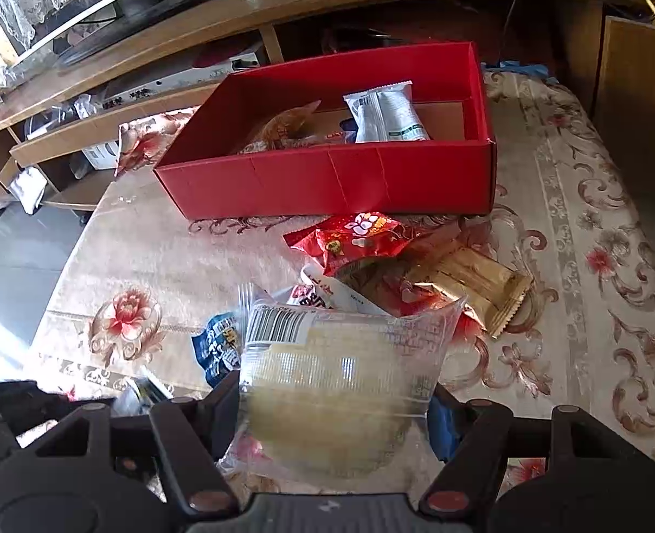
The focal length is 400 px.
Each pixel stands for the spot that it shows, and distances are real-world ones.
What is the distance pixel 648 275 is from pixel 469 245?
144 millimetres

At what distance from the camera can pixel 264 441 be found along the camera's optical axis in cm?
11.9

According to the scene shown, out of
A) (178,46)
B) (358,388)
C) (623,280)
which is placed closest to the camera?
(358,388)

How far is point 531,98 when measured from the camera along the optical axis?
370 mm

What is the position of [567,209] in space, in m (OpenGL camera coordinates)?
(0.191, 0.047, -0.281)

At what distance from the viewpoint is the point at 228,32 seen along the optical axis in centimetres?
41.4

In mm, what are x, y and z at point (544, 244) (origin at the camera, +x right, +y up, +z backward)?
(159, 18, -269)

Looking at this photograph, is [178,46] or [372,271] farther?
[178,46]

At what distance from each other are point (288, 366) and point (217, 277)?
0.222 m

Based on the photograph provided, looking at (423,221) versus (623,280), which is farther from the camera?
(423,221)

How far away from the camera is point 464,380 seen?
0.753ft

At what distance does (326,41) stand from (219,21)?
14.5 cm

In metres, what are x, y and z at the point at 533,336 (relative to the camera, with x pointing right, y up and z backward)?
(0.132, -0.044, -0.233)

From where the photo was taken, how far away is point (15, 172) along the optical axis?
0.895 metres

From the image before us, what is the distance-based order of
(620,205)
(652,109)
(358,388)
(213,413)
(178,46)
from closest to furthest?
(213,413) → (358,388) → (620,205) → (652,109) → (178,46)

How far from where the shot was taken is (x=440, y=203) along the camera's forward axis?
29.7 cm

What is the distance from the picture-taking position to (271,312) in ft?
0.439

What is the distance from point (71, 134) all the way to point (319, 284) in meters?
0.627

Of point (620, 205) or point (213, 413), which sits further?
point (620, 205)

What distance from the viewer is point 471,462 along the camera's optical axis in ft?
0.216

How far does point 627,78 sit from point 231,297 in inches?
18.79

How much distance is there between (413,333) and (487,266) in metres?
0.163

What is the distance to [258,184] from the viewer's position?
1.060 feet
